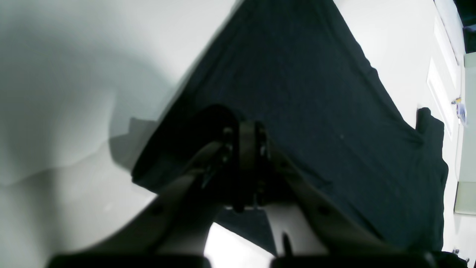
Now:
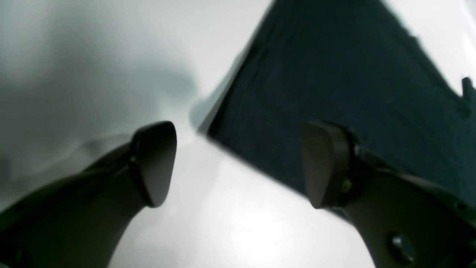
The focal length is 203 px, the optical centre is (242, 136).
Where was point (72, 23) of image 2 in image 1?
out of view
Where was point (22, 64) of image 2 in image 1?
out of view
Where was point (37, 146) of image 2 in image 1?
out of view
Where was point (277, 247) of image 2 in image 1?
out of view
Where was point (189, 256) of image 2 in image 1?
out of view
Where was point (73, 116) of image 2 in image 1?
out of view
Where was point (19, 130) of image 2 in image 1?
out of view
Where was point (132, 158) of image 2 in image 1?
on the gripper
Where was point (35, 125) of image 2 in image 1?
out of view
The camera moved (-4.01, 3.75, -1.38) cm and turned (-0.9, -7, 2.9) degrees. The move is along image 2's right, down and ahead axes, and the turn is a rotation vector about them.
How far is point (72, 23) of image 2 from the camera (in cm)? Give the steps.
Same point in image 1: out of view, so can't triangulate
Depth by eye ≈ 14.7 cm
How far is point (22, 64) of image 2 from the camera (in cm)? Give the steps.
Same point in image 1: out of view, so can't triangulate
Depth by eye ≈ 13.3 cm
